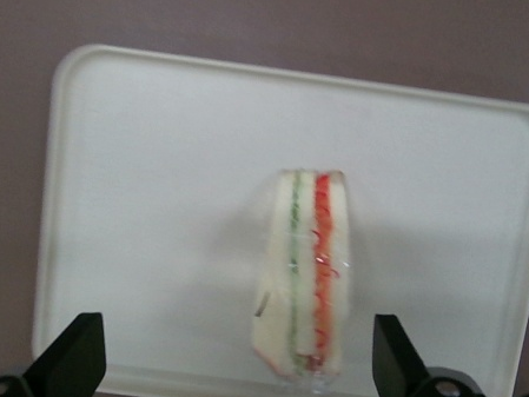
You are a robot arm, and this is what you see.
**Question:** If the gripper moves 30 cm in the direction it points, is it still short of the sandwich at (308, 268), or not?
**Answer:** nope

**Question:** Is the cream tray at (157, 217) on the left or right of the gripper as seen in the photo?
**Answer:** The cream tray at (157, 217)? left.

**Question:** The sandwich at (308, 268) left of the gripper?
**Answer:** nope

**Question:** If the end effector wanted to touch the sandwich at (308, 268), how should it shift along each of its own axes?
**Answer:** It's 3.4 cm right, 3.5 cm down and 14.3 cm forward.

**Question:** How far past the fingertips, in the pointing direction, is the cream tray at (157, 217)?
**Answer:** Roughly 19.1 cm ahead of the tips.

